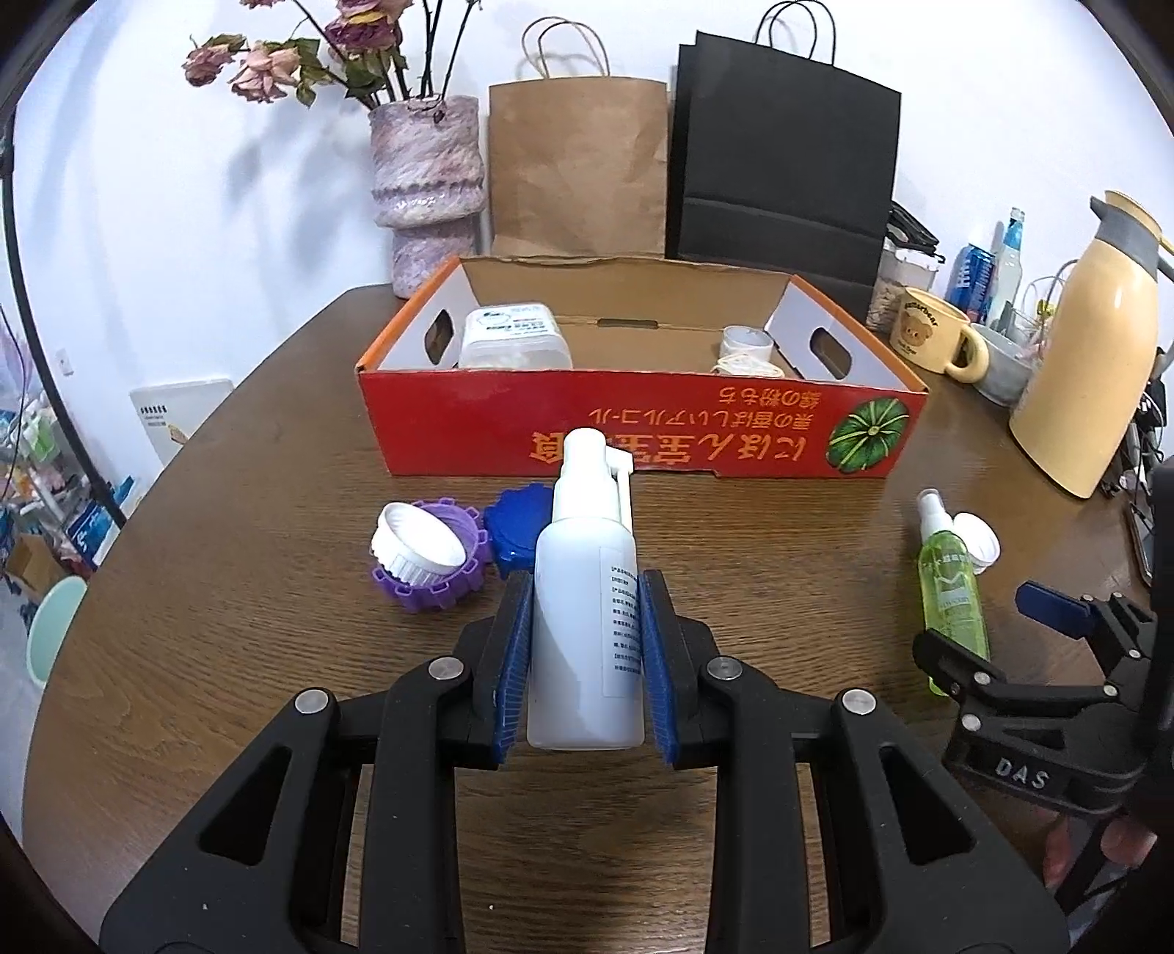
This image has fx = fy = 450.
**how far the green bottle located at (x=952, y=604) from the white container located at (x=585, y=650)**
18 cm

**Which is nearest the camera out of the blue lid located at (x=519, y=514) and the red cardboard box located at (x=642, y=326)?**
the blue lid

**Which of the white container located at (x=585, y=650) and the green bottle located at (x=952, y=604) is at the front, depth-wise?**
the white container

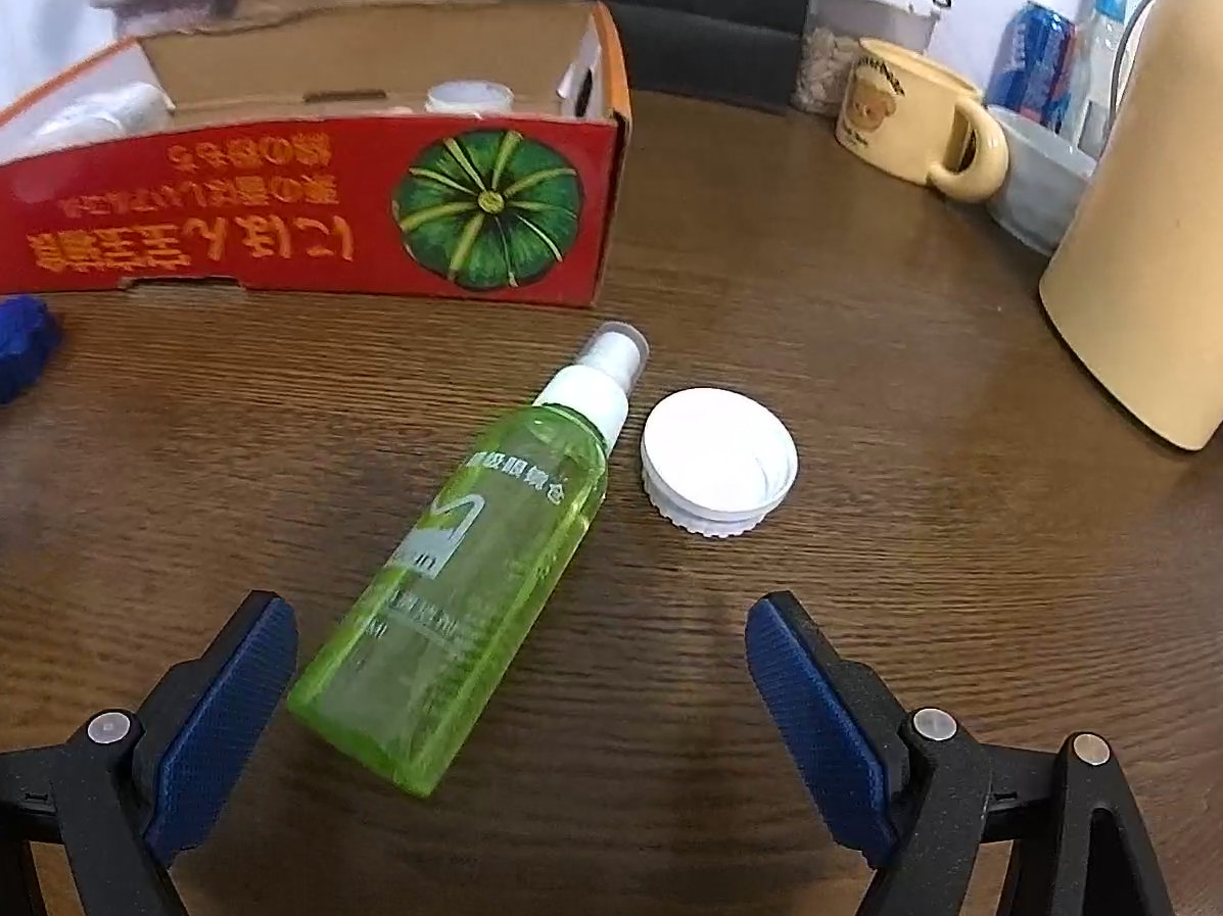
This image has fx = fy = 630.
**how far the white cap located at (x=721, y=460) from the green spray bottle located at (x=397, y=685)**
9 cm

**Which is nearest the camera out of the yellow mug located at (x=914, y=118) and the green spray bottle located at (x=397, y=685)?**
the green spray bottle

**Which of the white cap located at (x=721, y=460) and the box located at (x=301, y=164) is at the front, depth-wise?**
the white cap

